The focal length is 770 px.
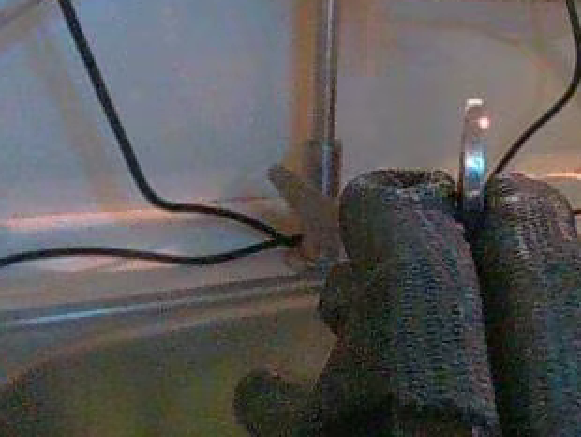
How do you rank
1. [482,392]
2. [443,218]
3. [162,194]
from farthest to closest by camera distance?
1. [162,194]
2. [443,218]
3. [482,392]

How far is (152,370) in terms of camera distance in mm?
472

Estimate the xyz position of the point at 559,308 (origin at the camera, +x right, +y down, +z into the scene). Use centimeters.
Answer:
(2.4, 0.8, 6.7)

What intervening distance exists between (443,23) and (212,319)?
0.996 feet

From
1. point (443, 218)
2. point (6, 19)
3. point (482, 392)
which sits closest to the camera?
point (482, 392)

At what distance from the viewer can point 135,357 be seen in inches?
18.39

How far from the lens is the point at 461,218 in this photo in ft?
0.304

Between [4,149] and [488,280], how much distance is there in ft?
1.556

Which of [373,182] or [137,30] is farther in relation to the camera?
[137,30]

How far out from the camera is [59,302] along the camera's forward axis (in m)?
0.498

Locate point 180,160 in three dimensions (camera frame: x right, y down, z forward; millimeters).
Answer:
(-75, -40, 546)

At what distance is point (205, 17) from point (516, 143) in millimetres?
269

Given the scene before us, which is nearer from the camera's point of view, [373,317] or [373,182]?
[373,317]

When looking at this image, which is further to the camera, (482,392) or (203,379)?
(203,379)

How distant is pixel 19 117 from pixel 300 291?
20.9cm

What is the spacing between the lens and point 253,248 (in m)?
0.566

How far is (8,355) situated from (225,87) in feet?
0.722

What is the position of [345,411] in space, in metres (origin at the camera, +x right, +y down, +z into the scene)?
(0.005, 0.015, 0.062)

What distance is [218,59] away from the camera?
0.534m

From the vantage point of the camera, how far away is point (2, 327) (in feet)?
1.518

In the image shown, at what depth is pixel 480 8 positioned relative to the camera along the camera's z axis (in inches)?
24.32

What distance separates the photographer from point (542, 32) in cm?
64.7
